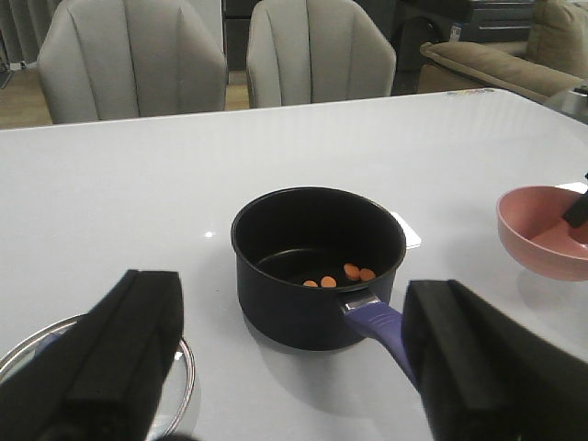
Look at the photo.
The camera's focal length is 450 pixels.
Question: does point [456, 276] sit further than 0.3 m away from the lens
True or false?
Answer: true

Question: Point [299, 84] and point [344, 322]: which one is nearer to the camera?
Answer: point [344, 322]

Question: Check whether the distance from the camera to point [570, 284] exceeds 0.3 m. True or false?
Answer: true

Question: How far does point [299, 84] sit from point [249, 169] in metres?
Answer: 0.775

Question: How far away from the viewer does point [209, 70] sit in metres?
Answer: 1.266

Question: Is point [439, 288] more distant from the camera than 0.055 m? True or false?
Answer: true

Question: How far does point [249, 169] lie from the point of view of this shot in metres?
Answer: 0.732

